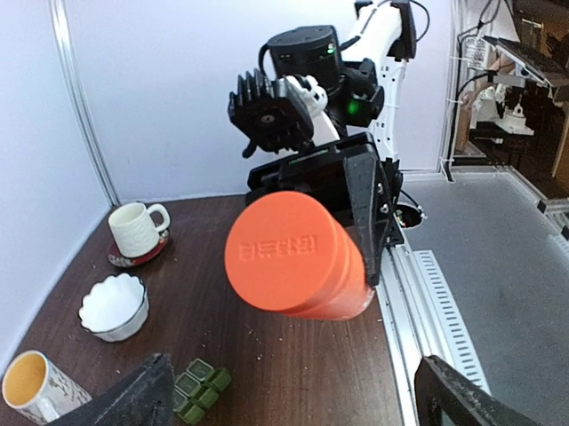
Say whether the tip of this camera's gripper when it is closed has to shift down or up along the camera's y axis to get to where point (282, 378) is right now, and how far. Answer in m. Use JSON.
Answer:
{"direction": "down", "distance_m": 0.159}

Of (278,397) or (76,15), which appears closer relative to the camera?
(278,397)

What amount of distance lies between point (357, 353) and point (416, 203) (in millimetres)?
403

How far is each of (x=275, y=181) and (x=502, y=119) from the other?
51.81 inches

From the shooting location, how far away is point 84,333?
43.4 centimetres

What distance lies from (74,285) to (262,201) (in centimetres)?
64.6

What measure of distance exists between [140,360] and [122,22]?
778 mm

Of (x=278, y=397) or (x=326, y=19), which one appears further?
(x=326, y=19)

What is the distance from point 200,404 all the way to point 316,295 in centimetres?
30.5

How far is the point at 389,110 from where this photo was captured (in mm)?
483

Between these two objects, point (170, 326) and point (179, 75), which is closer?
point (170, 326)

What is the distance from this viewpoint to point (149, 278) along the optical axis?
1.795 ft

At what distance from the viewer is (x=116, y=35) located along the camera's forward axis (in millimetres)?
584

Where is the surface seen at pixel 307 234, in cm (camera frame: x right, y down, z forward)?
(0.6, 0.5, 11.9)

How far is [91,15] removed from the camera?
1.779 feet

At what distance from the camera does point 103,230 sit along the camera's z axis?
70.9 centimetres

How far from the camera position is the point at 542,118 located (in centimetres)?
227.6

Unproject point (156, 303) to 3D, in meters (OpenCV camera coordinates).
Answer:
(-0.246, 0.147, 0.493)

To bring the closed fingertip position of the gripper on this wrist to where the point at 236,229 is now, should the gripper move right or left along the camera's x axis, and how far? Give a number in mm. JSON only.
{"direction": "left", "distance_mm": 26}

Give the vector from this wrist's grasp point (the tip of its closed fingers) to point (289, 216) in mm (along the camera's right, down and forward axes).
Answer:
(-2, -55, 31)

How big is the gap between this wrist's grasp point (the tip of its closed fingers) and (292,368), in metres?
0.32

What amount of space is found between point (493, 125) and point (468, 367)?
3.757ft

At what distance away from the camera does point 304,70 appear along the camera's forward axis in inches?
8.80

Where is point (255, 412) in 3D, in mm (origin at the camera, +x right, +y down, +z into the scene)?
(-47, 244, 329)

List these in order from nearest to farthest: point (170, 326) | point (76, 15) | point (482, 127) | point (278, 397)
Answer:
point (278, 397)
point (170, 326)
point (76, 15)
point (482, 127)

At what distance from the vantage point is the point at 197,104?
2.317 feet

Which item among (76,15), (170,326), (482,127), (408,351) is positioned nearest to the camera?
(408,351)
